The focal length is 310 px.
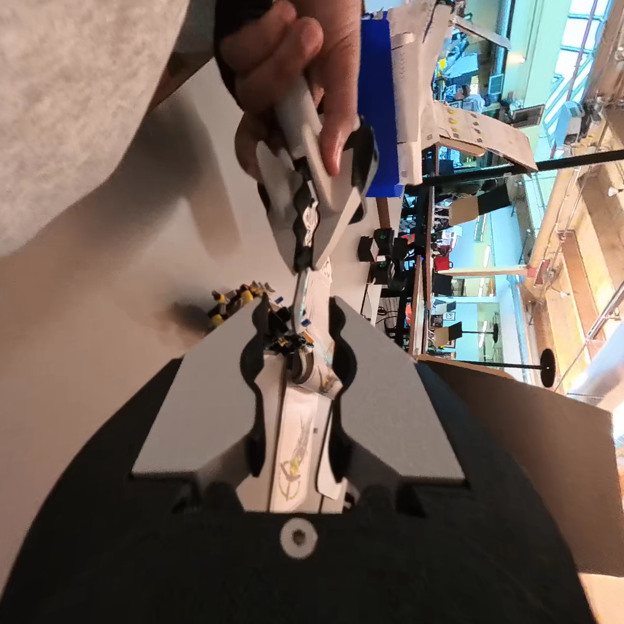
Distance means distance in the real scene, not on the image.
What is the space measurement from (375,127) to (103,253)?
1.858 ft

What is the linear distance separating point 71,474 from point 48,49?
0.104m

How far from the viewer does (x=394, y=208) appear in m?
1.126

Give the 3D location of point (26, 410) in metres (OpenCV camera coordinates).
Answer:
(-0.145, 0.050, 0.148)

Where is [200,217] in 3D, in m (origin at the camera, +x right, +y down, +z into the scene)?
(-0.096, -0.080, 0.264)

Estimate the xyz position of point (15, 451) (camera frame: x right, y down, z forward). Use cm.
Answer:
(-14.7, 6.9, 14.3)

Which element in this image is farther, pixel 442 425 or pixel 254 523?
pixel 442 425

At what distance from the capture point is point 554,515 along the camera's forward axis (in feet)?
1.643

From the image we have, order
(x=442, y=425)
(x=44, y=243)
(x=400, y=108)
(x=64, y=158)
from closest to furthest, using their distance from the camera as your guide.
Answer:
(x=442, y=425) → (x=64, y=158) → (x=44, y=243) → (x=400, y=108)

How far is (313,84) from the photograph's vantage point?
20.1 cm

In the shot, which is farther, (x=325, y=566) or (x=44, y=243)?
(x=44, y=243)

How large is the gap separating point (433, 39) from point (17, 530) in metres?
0.786

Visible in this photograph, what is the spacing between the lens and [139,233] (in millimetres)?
209

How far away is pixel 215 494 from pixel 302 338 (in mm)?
262

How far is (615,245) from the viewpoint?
5125 mm

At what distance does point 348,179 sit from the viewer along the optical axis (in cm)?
20.1

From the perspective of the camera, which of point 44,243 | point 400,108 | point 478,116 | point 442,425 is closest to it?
point 442,425

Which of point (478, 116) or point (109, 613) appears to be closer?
point (109, 613)

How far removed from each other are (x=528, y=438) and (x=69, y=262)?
683mm

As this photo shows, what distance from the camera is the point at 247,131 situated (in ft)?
0.691

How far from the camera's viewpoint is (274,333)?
0.239m

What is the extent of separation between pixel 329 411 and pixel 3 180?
567mm

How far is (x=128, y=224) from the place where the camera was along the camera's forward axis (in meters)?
0.201
